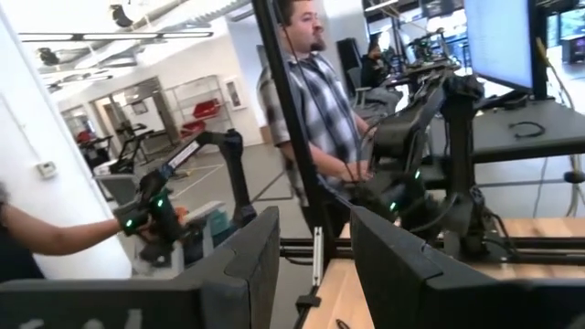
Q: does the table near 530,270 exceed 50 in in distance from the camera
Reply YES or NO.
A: NO
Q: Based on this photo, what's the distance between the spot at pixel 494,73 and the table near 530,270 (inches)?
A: roughly 29.1 in
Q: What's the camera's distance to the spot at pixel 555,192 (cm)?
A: That's 215.9 cm.
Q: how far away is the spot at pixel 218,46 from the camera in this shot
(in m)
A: It's about 5.702 m away.
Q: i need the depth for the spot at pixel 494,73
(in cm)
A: Around 105.3 cm.
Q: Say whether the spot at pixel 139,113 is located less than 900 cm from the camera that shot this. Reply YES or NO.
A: YES
